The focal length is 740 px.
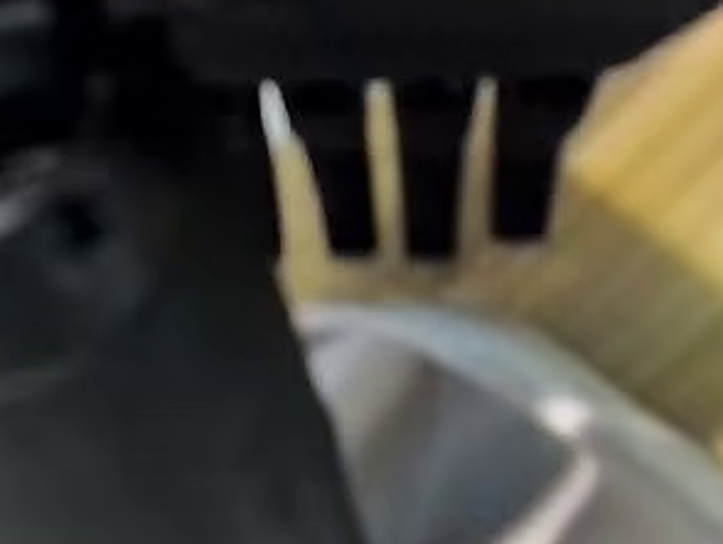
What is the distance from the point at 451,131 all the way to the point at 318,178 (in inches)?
1.20

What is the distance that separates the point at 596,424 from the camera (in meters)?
0.13

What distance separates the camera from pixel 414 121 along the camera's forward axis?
4.39 inches

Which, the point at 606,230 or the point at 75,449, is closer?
the point at 75,449

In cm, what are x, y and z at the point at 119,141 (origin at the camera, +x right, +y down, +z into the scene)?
(-2.2, -1.2, 6.9)

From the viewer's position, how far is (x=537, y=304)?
188mm

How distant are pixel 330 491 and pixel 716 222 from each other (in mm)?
102

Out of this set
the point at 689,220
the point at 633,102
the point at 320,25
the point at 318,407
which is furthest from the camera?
the point at 633,102

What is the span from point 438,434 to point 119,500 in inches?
3.94

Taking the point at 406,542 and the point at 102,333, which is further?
the point at 406,542

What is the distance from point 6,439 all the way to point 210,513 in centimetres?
2.3

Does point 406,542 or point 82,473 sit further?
point 406,542

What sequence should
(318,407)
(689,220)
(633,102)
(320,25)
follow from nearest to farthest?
(320,25), (318,407), (689,220), (633,102)

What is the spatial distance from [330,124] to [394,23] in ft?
0.18

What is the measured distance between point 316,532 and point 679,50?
16.4 cm

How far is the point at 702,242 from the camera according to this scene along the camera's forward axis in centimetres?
15.3

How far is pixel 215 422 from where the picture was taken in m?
0.08

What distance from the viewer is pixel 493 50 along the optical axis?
2.49 inches

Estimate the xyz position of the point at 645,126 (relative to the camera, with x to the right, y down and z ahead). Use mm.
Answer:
(75, -39, 189)

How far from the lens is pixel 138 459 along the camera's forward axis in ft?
0.26

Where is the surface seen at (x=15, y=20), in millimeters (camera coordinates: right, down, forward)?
(-29, -21, 64)

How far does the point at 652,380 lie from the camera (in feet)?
0.48

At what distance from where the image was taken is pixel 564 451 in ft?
0.47
